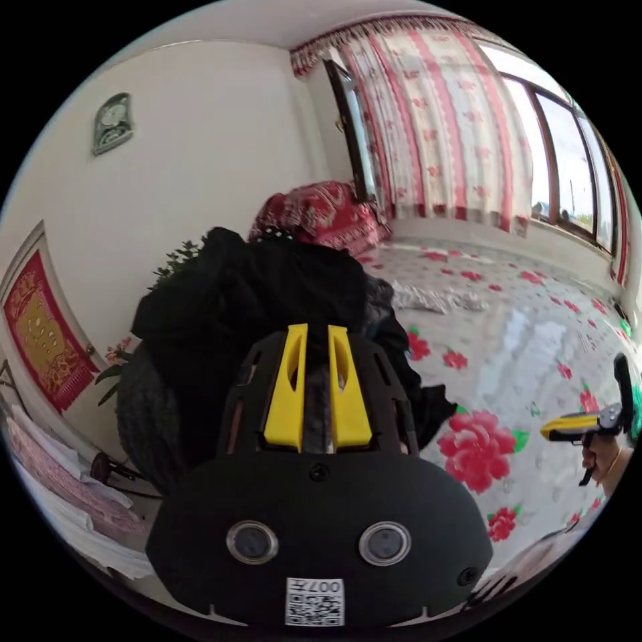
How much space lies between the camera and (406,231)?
1669 millimetres

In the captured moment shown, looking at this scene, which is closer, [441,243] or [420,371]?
[420,371]

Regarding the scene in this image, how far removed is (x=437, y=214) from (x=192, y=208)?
218.0 centimetres

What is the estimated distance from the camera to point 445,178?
1102mm

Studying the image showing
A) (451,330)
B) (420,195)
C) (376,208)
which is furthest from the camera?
(376,208)

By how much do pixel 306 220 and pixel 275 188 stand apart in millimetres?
817

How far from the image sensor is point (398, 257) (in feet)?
4.539

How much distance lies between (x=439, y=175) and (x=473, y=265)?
85.5 centimetres

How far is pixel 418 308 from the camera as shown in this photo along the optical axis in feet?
2.535

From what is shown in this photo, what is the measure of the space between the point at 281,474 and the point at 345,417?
0.032 m

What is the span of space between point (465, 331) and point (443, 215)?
4.483 feet

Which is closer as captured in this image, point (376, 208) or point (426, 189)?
point (426, 189)

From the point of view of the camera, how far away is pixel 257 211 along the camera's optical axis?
1.568m

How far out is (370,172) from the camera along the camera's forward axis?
1.358 meters

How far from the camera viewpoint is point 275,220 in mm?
1355

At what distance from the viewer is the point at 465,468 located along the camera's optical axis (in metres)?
0.260

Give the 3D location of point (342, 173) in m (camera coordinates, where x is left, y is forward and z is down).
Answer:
(-0.225, 1.748, -1.764)

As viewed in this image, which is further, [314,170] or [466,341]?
[314,170]

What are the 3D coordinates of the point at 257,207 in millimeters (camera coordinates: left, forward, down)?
(643, 1548, -1149)

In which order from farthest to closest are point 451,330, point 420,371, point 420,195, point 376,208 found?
1. point 376,208
2. point 420,195
3. point 451,330
4. point 420,371

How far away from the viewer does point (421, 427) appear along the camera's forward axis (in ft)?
1.083

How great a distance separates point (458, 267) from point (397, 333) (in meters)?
1.026

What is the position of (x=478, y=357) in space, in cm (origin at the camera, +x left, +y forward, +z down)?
(-51.6, 49.1, 10.4)
